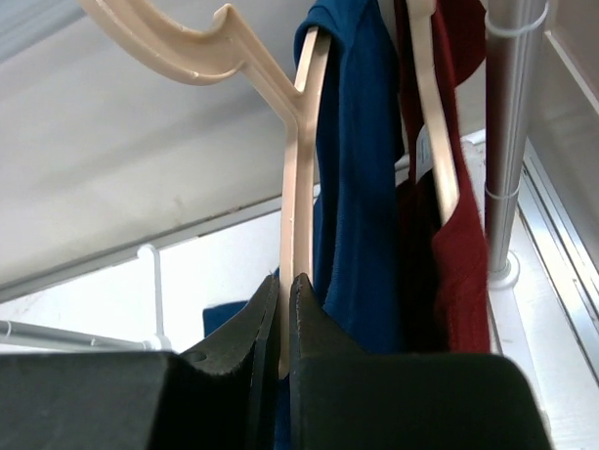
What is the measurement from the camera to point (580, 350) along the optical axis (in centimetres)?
43.9

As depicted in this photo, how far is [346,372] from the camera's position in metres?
0.032

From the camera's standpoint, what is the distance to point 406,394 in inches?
1.22

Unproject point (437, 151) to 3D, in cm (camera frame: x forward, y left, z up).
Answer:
(14.7, -5.3, 2.8)

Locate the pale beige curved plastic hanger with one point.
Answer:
(298,189)

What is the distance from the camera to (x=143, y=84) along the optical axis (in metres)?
0.443

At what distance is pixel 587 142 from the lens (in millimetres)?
417

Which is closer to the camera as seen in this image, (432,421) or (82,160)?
(432,421)

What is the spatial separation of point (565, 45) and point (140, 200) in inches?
23.91

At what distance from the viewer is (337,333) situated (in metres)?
0.088

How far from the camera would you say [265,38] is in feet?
1.372

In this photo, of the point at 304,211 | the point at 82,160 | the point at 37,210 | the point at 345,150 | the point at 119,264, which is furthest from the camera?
the point at 119,264

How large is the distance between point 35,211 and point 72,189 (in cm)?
9.3

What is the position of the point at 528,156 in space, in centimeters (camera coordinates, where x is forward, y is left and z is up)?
(53.8, -32.2, 9.7)

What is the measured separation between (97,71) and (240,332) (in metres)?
0.434

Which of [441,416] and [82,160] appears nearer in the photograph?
[441,416]

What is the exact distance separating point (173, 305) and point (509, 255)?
1.685 ft

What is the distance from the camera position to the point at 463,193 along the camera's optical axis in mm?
140
